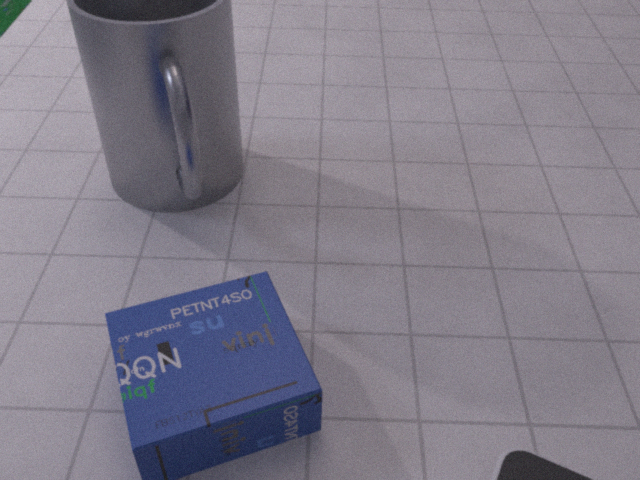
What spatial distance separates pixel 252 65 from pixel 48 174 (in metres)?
0.179

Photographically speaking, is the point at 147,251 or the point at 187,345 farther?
the point at 147,251

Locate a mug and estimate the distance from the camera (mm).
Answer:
(143, 103), 322 mm

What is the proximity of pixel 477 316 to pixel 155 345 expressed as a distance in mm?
153

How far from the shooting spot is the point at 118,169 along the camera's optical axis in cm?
36.0

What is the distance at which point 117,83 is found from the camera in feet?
1.040

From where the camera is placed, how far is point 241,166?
392mm

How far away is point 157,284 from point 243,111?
16.6 cm

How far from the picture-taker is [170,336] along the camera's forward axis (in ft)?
0.876

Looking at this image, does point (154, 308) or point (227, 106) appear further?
point (227, 106)

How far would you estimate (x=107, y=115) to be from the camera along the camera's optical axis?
1.101 feet

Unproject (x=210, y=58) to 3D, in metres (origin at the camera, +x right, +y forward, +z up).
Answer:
(-0.054, 0.322, 0.089)

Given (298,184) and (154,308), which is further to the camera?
(298,184)

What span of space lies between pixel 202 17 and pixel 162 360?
0.159 metres

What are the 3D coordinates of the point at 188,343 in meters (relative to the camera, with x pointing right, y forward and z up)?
(-0.053, 0.265, -0.042)

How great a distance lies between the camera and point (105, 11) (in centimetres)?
35.2

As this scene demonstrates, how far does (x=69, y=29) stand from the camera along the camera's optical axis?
0.536m

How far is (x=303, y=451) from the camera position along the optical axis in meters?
0.263
